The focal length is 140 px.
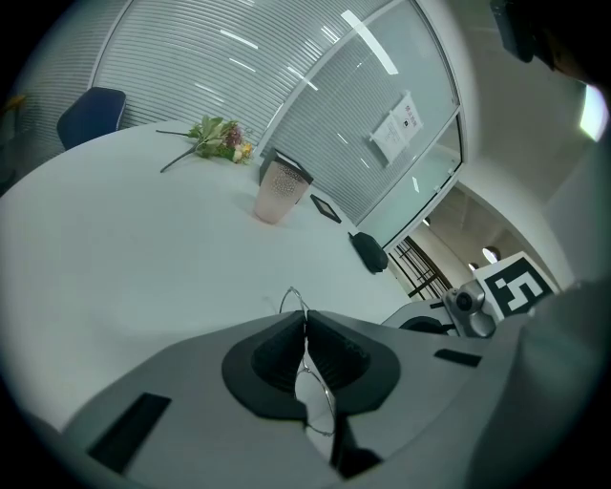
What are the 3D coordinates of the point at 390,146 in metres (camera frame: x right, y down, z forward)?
(0.639, -0.712, 0.858)

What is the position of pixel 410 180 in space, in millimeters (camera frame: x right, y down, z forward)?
(1112, -645, 1240)

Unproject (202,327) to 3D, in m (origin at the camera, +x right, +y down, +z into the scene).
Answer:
(-0.082, 0.068, 0.092)

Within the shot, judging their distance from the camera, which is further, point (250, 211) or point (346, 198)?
point (346, 198)

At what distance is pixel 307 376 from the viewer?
4.34 inches

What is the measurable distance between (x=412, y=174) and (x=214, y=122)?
1569 mm

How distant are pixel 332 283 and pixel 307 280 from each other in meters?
0.058

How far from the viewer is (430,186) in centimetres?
143.1

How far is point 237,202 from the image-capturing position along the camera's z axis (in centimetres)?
25.1

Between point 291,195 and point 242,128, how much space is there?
0.656 meters

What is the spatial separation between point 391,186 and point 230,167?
1.338 meters

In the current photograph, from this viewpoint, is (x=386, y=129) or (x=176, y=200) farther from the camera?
(x=386, y=129)

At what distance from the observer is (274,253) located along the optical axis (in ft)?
0.706

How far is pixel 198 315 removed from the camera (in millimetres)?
96

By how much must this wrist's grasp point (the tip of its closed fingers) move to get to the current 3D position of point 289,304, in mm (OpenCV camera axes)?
(-26, 21, 55)

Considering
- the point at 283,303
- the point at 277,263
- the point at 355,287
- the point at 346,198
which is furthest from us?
the point at 346,198

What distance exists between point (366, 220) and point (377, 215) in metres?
0.149

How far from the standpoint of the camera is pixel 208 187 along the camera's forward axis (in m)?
0.228

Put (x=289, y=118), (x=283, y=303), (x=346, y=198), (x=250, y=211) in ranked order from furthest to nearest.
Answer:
1. (x=346, y=198)
2. (x=289, y=118)
3. (x=250, y=211)
4. (x=283, y=303)

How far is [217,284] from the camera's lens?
0.127 metres

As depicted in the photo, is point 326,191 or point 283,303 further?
point 326,191

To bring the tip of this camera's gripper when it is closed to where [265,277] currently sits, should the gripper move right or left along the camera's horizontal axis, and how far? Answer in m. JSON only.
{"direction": "left", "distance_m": 0.056}

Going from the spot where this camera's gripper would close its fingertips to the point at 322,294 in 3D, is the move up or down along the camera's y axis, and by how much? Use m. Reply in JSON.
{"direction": "down", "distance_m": 0.026}

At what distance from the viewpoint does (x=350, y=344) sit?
0.062 metres

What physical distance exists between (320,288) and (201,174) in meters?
0.319

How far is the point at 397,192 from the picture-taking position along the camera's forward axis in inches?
47.85

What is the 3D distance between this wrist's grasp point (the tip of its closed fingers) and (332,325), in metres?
0.031
